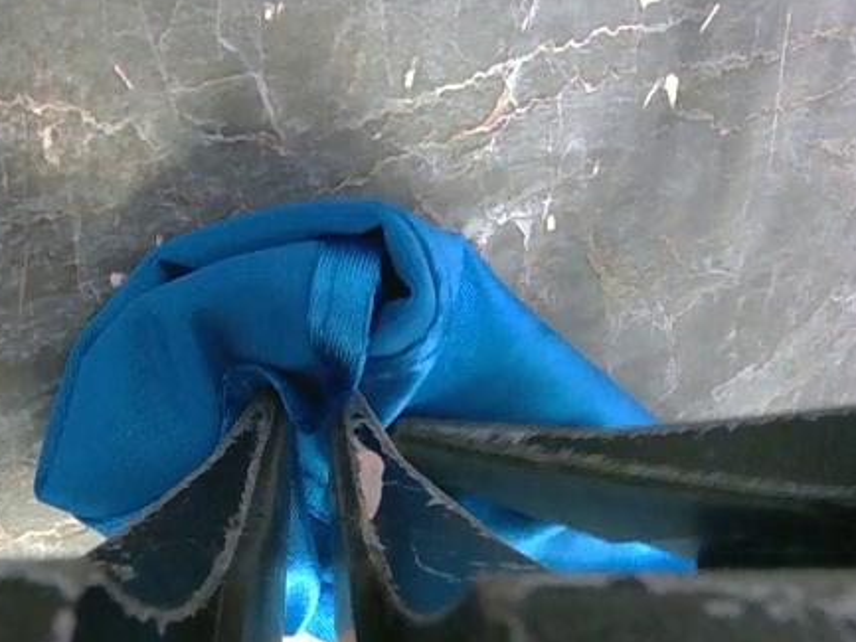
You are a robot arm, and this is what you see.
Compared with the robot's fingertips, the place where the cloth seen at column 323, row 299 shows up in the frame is higher.
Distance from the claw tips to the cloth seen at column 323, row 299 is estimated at 2.5 centimeters.
